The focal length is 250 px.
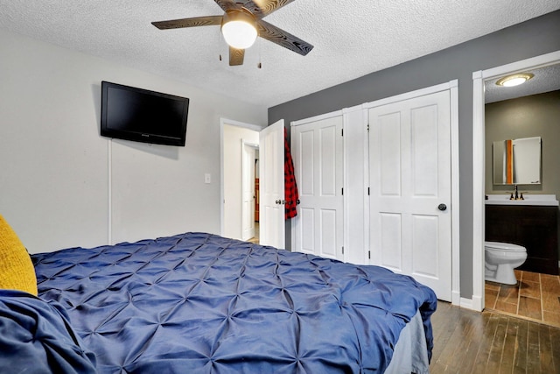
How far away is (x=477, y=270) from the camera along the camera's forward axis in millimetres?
2219

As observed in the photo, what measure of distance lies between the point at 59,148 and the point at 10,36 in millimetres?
937

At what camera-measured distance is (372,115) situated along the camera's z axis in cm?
287

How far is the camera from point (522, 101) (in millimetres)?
3426

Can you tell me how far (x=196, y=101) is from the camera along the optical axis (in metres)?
3.23

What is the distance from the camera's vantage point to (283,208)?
3.28 meters

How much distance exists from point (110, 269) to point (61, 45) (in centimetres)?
223

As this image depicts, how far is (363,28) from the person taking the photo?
2070 millimetres

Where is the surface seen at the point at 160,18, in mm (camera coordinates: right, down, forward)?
(-927, -1304, 1977)

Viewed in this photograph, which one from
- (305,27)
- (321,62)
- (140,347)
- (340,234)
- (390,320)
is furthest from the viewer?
(340,234)

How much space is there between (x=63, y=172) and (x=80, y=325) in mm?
2097

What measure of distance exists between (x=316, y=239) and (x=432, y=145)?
5.87 feet

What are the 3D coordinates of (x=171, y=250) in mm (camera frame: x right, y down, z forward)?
(-730, 431, 1720)

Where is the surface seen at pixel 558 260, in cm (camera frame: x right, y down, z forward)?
(336, 89, 307)

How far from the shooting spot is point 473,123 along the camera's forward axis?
2219mm

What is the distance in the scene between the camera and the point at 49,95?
2246 mm

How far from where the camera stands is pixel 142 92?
8.57ft

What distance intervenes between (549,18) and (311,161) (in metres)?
2.42

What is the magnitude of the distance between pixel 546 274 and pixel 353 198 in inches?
98.6

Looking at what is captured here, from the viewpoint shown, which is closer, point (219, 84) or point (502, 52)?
point (502, 52)

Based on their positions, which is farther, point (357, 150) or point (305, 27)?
point (357, 150)

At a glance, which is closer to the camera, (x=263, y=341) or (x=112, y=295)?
(x=263, y=341)

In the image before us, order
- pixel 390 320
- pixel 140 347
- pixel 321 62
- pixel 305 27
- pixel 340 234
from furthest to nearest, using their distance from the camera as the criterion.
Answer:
pixel 340 234
pixel 321 62
pixel 305 27
pixel 390 320
pixel 140 347
